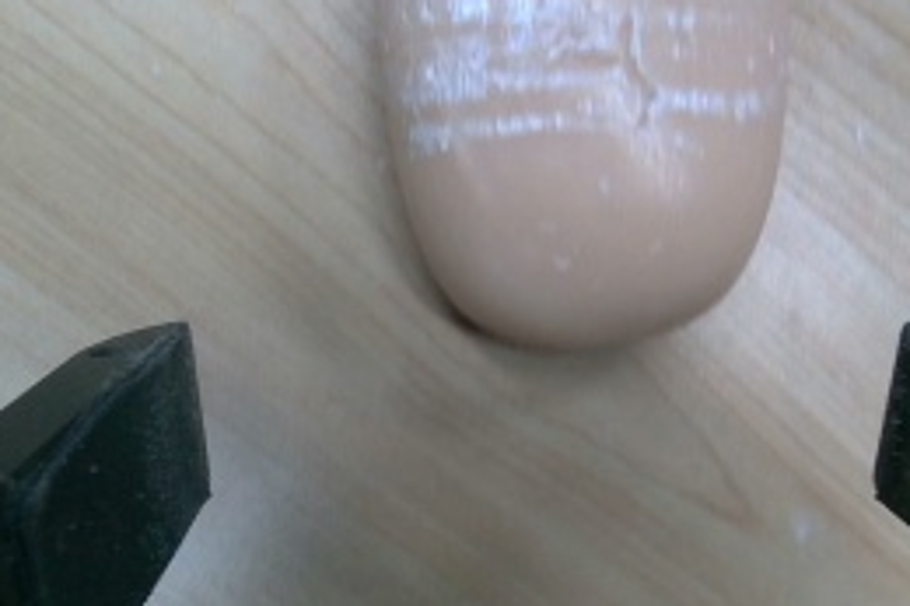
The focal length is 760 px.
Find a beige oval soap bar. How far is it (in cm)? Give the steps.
Position in the image: (586, 26)
Endpoints: (390, 129), (782, 129)
Apparent size = 782 − 390 = 392 px
Actual size ≈ 5.3 cm
Distance from the camera = focal length × actual size / apparent size = 760 × 5.3 / 392 = 10.3 cm
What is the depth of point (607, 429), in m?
0.131
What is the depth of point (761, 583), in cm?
13.7
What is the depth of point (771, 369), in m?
0.133
